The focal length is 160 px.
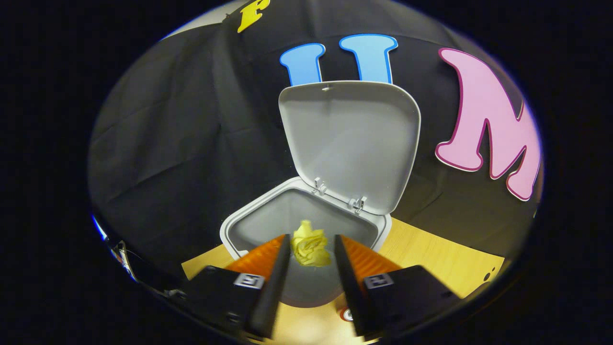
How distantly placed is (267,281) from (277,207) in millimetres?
253

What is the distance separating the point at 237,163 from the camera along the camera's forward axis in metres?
0.797

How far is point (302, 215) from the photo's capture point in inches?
13.44

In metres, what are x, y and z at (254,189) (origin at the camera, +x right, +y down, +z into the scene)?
(-0.329, 0.092, 0.896)

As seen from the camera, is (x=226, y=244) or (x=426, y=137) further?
(x=426, y=137)

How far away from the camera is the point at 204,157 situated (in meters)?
0.726

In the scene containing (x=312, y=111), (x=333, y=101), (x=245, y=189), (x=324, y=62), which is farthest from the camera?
(x=245, y=189)

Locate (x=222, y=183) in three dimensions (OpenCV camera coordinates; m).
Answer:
(-0.531, 0.049, 0.848)

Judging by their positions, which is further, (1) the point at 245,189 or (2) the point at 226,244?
(1) the point at 245,189

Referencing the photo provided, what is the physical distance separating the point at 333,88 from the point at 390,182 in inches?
5.80

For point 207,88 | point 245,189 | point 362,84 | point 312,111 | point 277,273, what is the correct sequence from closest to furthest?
point 277,273, point 362,84, point 312,111, point 207,88, point 245,189

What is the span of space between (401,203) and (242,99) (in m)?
0.888

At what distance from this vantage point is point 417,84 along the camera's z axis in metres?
0.193

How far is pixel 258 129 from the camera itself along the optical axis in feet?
2.354

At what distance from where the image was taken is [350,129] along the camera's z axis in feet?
0.575

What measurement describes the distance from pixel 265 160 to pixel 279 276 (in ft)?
2.401

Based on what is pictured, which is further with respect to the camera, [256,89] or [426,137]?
[256,89]

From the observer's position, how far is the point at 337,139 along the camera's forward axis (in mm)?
200

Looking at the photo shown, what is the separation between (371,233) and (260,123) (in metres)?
0.718

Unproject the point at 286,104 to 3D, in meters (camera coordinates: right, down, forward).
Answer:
(-0.035, -0.132, 0.220)

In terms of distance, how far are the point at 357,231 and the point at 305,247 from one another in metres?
0.155

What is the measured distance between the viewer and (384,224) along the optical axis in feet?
0.637

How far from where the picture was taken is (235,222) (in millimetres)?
231
